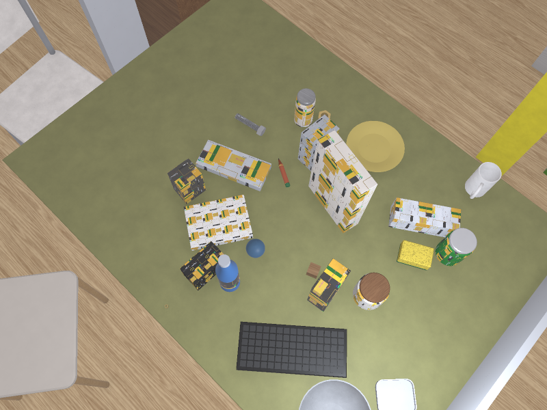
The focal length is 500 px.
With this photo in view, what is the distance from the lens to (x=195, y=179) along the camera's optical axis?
57.69 inches

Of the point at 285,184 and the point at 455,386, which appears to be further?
the point at 285,184

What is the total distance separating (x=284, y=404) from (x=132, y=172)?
0.835m

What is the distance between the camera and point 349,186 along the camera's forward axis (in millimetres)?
1292

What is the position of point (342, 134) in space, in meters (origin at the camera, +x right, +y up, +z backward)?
(0.230, 0.232, -1.660)

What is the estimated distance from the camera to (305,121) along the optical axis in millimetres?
1627

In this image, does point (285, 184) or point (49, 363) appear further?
point (49, 363)

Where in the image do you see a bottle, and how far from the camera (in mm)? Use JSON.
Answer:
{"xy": [228, 273], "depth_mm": 1306}

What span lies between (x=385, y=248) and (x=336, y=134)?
0.411 meters

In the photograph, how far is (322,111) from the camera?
1.670m

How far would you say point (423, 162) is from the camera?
1626 mm

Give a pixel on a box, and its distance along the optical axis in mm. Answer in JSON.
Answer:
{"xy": [202, 266], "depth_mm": 1408}

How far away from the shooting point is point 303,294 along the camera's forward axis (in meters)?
1.457

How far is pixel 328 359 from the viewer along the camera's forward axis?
4.506ft

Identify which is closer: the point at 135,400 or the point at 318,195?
the point at 318,195

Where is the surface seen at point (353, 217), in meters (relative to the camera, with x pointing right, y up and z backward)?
(0.227, -0.036, -1.426)

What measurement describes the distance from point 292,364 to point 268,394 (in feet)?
0.333

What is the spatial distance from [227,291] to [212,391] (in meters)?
0.982

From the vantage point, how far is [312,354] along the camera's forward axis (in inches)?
54.23

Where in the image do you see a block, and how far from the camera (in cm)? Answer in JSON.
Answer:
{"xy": [313, 270], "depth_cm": 145.2}
